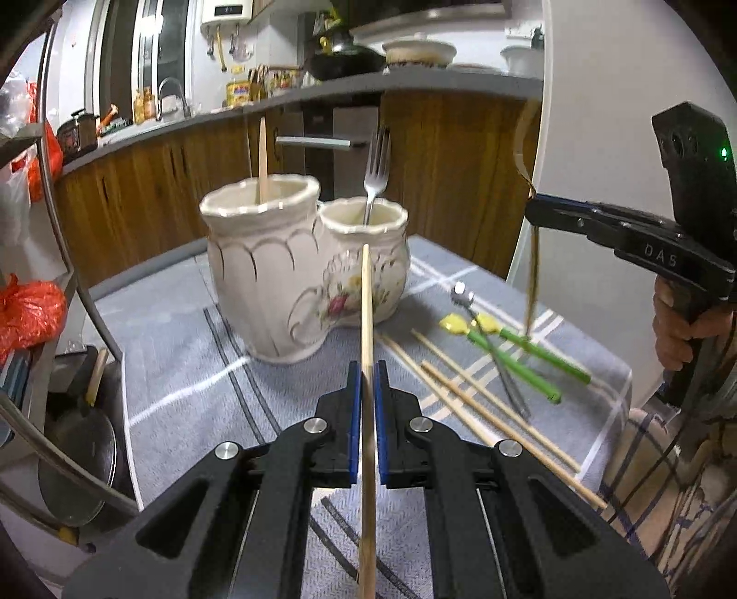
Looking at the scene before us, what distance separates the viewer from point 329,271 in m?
0.20

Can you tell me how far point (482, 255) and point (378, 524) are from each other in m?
0.52

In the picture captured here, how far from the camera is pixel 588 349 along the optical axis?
0.23m

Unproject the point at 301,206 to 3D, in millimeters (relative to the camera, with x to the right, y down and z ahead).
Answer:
(-38, -58, 161)

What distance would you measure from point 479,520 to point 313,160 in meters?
1.01

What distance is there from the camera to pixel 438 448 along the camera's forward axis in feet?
0.23

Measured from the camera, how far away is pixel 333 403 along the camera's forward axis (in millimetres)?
93

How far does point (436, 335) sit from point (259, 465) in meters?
0.21

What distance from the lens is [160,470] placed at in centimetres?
13.4

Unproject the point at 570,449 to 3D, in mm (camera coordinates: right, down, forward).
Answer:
(158, 112, 153)

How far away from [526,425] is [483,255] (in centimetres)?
42.2

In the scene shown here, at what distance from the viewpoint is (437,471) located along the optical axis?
61 mm

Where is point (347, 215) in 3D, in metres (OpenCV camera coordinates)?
(-0.017, -0.082, 0.260)

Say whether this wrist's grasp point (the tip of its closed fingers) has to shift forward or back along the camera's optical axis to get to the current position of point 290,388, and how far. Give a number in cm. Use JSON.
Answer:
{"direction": "forward", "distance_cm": 7.7}

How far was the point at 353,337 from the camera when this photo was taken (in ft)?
0.83

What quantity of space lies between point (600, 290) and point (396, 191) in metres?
0.51

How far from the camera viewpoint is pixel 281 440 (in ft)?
0.24

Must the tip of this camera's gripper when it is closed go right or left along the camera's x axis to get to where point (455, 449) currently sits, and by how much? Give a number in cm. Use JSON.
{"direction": "right", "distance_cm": 2.5}

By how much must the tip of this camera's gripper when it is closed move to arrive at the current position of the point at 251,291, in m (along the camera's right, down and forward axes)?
(-0.071, -0.041, 0.038)

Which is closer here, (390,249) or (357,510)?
(357,510)

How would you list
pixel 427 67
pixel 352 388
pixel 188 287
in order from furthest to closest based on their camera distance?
pixel 188 287, pixel 427 67, pixel 352 388

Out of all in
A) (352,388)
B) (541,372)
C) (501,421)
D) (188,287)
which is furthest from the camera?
(188,287)

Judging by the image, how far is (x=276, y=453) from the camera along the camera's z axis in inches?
2.63

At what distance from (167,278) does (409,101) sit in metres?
1.41

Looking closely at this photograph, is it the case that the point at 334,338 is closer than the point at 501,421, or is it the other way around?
the point at 501,421

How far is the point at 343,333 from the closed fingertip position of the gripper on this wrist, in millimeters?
129

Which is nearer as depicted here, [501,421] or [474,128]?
[501,421]
